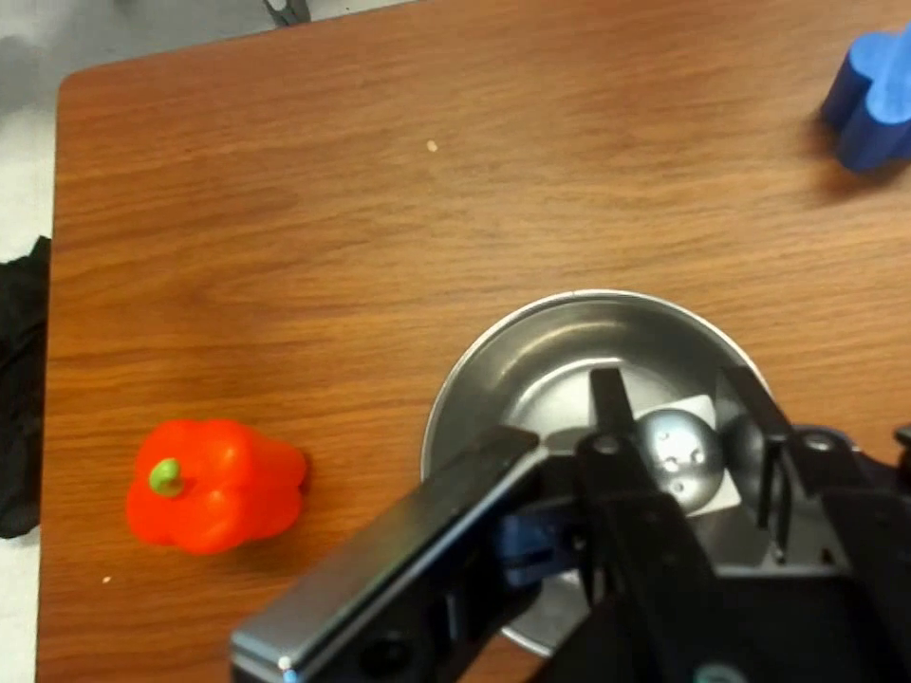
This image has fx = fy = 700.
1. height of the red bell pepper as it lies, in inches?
3.0
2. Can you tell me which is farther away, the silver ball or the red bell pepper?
red bell pepper
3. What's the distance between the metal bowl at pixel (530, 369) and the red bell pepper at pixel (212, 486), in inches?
4.7
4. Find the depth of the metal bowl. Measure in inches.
10.7
